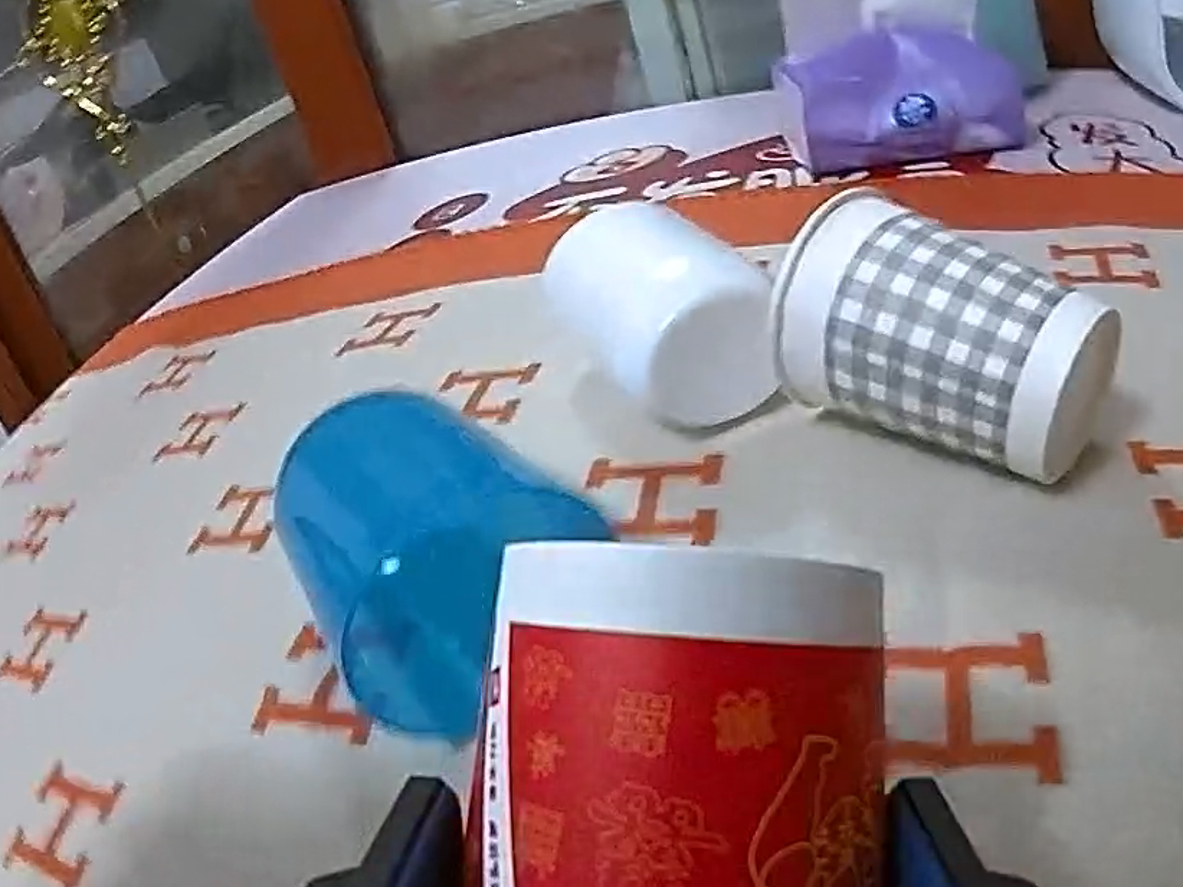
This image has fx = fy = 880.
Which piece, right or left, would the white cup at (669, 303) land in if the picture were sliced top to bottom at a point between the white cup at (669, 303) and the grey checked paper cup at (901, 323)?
left
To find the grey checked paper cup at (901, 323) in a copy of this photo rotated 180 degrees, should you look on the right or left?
left
